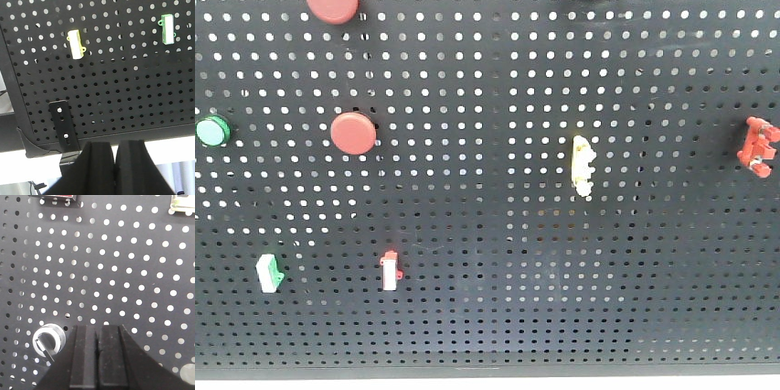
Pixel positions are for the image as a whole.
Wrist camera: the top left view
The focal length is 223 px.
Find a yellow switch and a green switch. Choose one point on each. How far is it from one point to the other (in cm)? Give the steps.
Yellow switch: at (76, 44), depth ≈ 30.9 cm
Green switch: at (168, 27), depth ≈ 29.9 cm
Gap in the image plane ≈ 12.5 cm
Depth gap = 30.9 − 29.9 = 1.0 cm
Distance = √(gap in the image plane² + depth gap²) = √(12.5² + 1.0²) = 12.5 cm
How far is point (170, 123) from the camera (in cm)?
36.5
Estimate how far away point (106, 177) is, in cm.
8.3
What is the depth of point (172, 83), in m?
0.343
